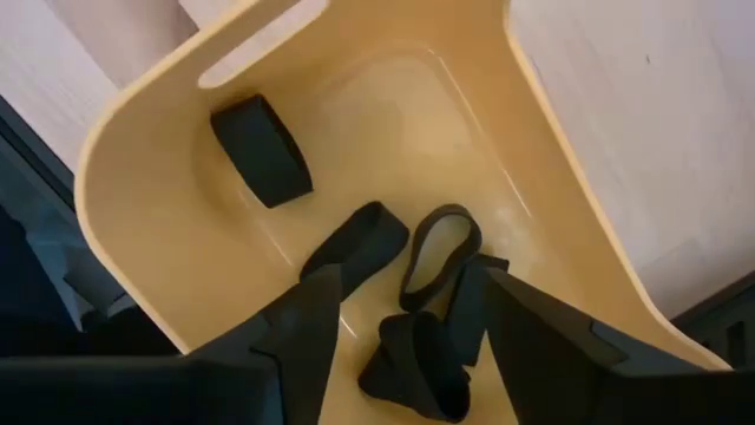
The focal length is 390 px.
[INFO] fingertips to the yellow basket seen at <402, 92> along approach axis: 8.9 centimeters
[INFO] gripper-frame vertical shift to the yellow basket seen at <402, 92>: up 4.6 centimeters
